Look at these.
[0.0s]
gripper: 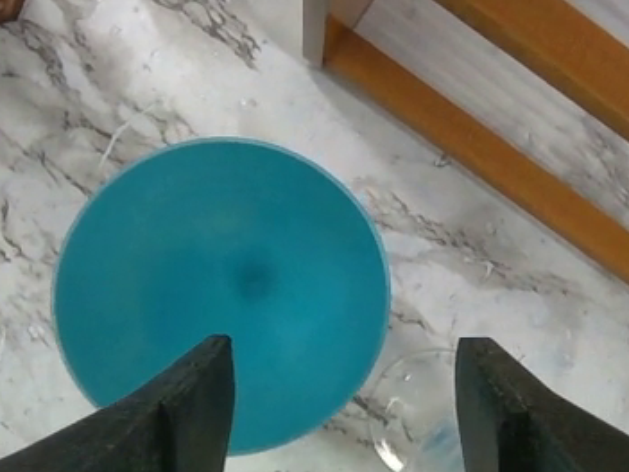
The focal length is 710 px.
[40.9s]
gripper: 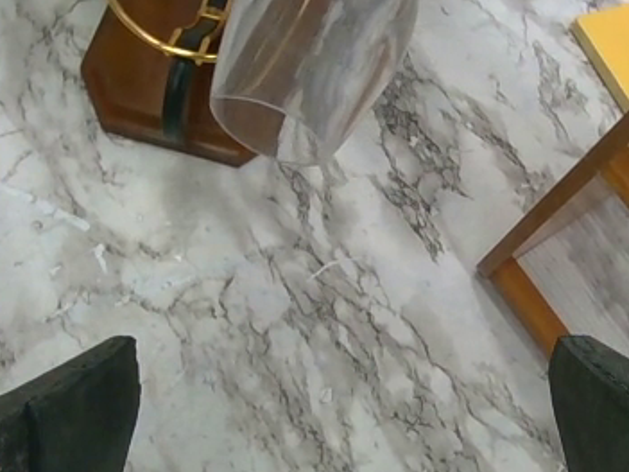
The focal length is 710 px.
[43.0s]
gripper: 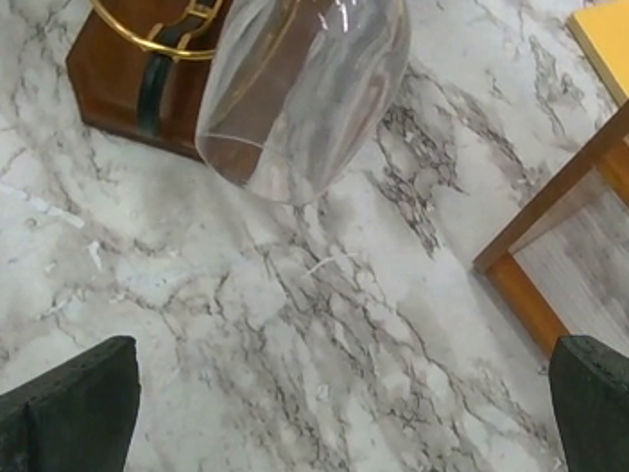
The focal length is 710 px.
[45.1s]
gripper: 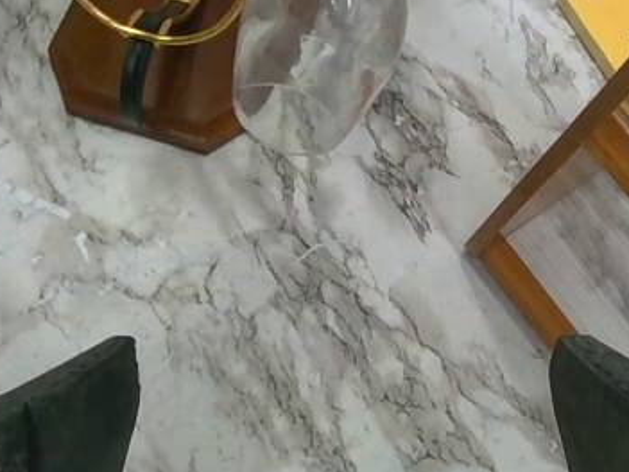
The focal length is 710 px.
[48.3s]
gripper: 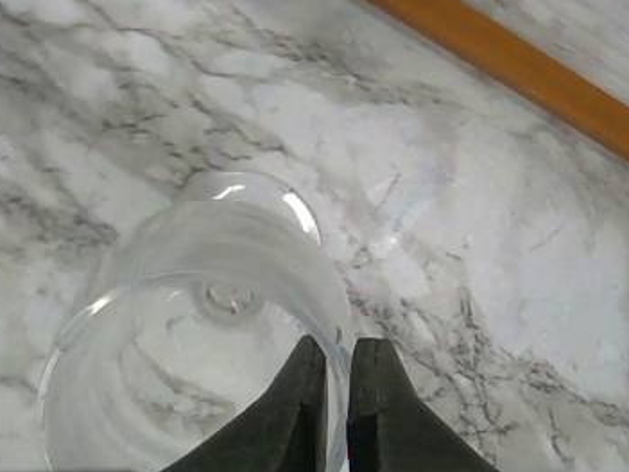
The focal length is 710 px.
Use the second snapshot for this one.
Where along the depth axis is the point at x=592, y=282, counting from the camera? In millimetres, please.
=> ~474 mm
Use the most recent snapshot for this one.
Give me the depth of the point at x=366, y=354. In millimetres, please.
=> ~129 mm
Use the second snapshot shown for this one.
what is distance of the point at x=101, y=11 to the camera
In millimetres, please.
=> ~499 mm
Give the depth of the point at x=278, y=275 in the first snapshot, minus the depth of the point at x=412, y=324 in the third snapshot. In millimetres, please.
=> -166 mm
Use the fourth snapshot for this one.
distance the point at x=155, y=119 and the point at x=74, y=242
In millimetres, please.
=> ~90 mm
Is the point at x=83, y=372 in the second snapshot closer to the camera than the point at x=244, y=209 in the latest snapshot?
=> yep
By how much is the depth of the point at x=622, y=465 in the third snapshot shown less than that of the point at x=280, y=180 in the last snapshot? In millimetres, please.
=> 221 mm
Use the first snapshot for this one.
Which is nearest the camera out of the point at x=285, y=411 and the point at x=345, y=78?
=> the point at x=285, y=411
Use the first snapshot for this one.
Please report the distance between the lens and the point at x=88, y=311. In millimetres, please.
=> ~188 mm
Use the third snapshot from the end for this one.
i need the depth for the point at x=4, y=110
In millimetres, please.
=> ~456 mm
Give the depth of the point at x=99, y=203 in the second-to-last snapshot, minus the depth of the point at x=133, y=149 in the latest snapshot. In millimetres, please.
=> 116 mm
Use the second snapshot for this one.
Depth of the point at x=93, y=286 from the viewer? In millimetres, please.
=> ~421 mm
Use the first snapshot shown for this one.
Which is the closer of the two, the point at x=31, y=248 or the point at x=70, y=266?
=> the point at x=70, y=266
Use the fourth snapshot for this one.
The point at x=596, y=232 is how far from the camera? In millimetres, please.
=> ~480 mm
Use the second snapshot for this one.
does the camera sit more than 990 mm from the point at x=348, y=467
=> nope
